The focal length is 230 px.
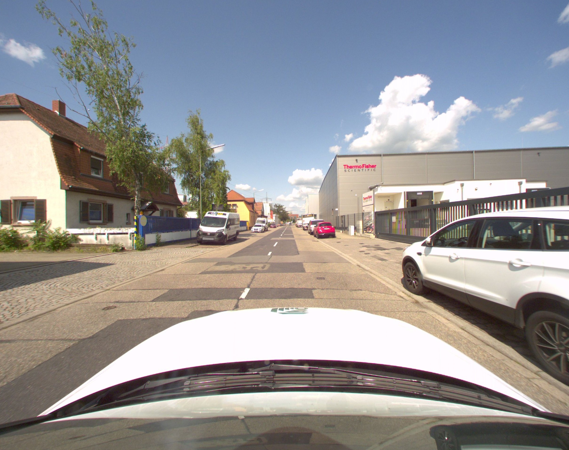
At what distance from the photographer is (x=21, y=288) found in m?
5.52

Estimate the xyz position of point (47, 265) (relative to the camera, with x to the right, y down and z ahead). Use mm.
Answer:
(-8548, 1432, 8328)

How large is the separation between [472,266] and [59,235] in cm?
1865

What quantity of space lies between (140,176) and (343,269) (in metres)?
14.2

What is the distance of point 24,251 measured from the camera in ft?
41.4

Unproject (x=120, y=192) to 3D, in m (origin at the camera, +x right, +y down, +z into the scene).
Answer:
(-12.29, -2.43, 17.12)

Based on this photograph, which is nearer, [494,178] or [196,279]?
[196,279]

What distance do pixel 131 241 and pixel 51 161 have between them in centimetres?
656

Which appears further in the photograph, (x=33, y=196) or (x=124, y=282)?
(x=33, y=196)

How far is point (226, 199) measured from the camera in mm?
44408

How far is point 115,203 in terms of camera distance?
17161mm

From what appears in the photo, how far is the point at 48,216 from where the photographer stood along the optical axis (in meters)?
13.4

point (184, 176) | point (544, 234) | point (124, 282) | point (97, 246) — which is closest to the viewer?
point (544, 234)

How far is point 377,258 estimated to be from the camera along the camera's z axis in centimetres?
901

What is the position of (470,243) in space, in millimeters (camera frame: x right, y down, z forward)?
(2770, 272, 3357)

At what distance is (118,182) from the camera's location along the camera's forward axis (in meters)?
17.5

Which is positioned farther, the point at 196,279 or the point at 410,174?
the point at 410,174

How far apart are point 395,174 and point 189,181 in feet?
86.1

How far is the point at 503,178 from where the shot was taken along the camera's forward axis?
97.5ft

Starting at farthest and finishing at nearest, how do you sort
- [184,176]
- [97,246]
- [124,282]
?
[184,176] → [97,246] → [124,282]

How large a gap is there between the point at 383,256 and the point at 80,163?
18.3 metres

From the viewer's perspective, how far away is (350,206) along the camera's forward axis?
31567 millimetres

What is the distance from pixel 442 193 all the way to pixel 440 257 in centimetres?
2996
